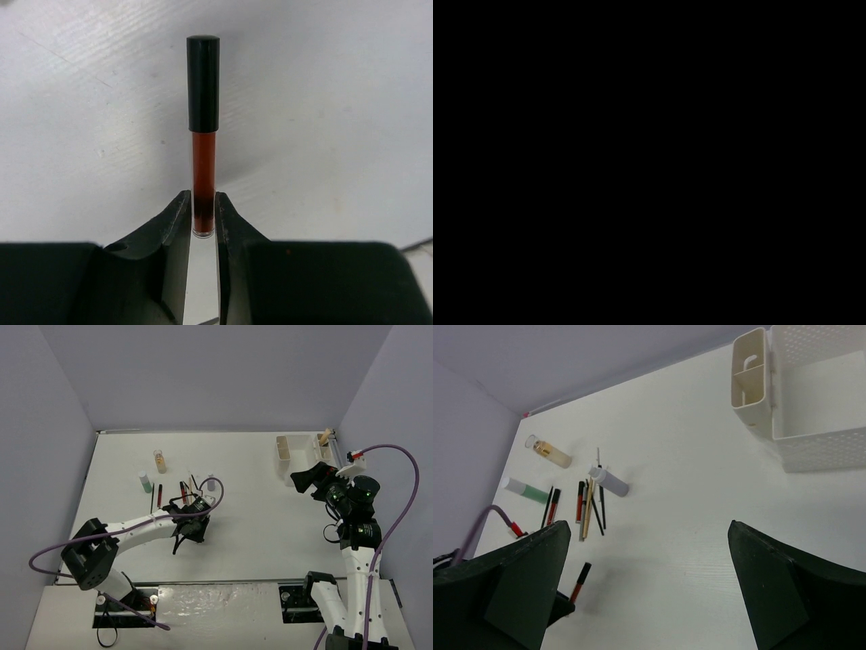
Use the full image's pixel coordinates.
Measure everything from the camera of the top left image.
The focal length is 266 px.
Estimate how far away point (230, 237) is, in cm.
8.3
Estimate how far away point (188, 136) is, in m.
0.162
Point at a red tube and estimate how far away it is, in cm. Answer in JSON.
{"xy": [203, 159], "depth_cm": 12.4}
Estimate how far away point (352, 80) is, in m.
0.158
